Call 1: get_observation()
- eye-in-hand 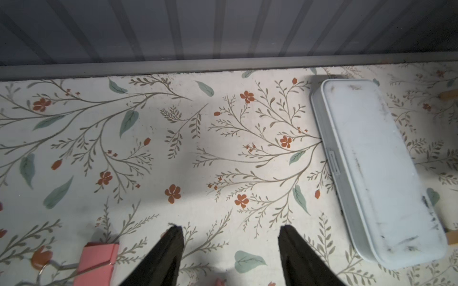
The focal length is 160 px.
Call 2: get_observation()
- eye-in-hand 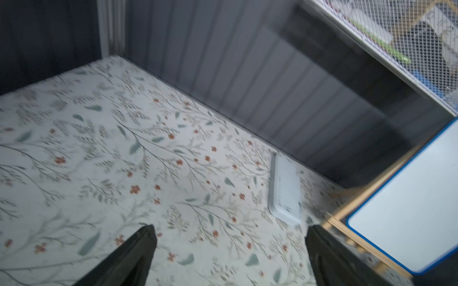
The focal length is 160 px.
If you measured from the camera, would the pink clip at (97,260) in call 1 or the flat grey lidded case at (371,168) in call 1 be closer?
It's the pink clip.
